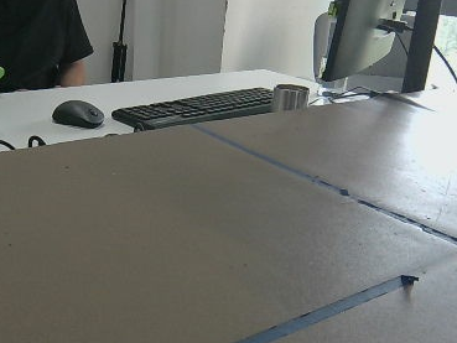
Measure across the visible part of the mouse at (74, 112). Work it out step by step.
True size ≈ 9.5 cm
Opposite edges: (54, 110), (103, 117)
Size in the image = √((103 - 54)² + (117 - 110)²) = 49 px
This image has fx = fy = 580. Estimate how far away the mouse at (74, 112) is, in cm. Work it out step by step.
Depth = focal length × true size / size in the image = 580 × 9.5 / 49 = 112.4 cm
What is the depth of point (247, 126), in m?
0.779
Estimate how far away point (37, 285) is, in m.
0.396
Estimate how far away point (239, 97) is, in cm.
129.9
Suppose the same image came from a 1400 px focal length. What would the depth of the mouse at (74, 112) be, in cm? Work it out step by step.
Depth = focal length × true size / size in the image = 1400 × 9.5 / 49 = 271.4 cm
